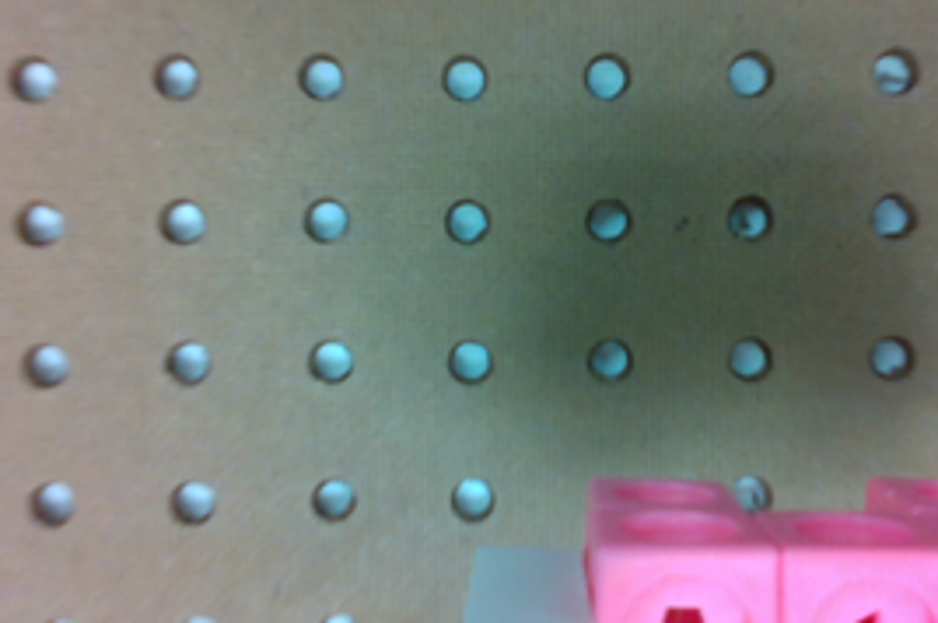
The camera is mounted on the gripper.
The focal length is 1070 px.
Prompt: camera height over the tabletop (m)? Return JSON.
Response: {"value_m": 0.193}

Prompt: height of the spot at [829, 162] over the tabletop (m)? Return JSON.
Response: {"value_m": 0.000}

